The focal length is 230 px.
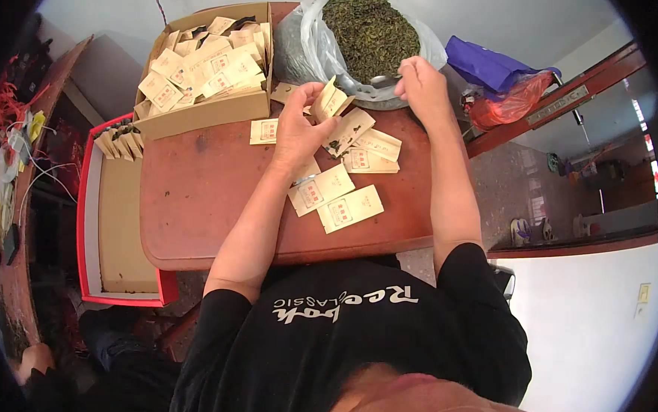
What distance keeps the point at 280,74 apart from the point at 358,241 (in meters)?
0.372

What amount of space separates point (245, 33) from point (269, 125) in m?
0.225

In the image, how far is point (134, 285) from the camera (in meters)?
0.475

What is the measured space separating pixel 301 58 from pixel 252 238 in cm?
34.1

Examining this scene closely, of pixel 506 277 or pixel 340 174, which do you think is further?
pixel 506 277

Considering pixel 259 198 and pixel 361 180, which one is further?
pixel 361 180

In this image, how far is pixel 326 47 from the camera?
33.1 centimetres

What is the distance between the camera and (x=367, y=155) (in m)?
0.428

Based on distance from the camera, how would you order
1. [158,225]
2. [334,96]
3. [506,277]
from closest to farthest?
1. [334,96]
2. [158,225]
3. [506,277]

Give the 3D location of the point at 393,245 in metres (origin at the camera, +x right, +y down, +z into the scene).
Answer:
(0.127, 0.077, 0.434)

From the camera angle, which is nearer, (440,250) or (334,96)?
(334,96)

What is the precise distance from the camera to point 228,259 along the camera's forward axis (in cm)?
31.0

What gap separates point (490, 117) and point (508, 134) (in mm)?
116

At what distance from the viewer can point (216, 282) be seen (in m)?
0.301

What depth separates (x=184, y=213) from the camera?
0.363 metres

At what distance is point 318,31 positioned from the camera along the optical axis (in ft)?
1.084

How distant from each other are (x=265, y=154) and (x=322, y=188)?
0.397ft

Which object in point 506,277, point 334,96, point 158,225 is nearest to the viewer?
point 334,96

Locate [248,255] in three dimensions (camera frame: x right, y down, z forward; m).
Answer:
(-0.116, 0.072, 0.315)

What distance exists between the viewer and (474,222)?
0.320 metres

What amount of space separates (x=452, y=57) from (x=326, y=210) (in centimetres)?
62.2

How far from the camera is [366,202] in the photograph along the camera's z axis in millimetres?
407

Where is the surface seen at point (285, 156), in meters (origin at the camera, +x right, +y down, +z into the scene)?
(-0.062, -0.071, 0.319)
